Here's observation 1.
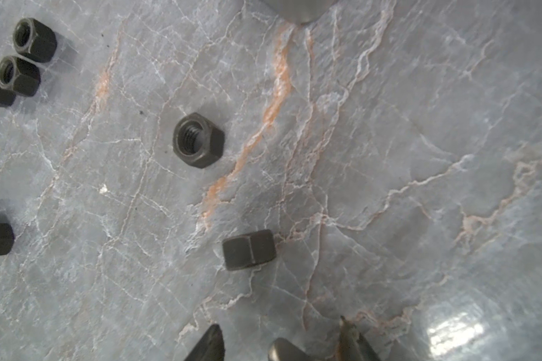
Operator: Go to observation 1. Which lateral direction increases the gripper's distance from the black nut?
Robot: right
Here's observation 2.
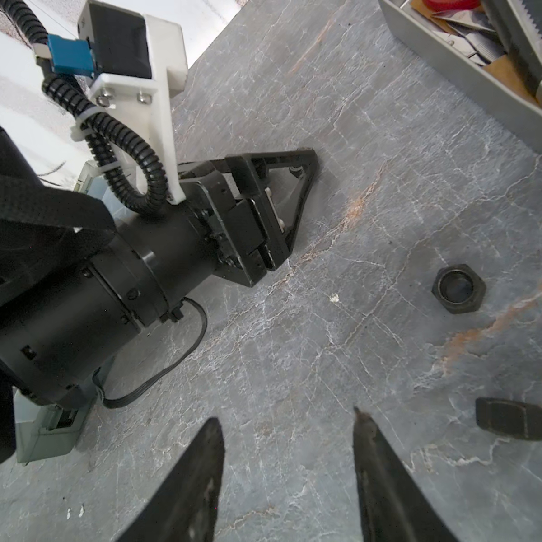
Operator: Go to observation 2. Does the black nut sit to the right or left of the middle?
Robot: right
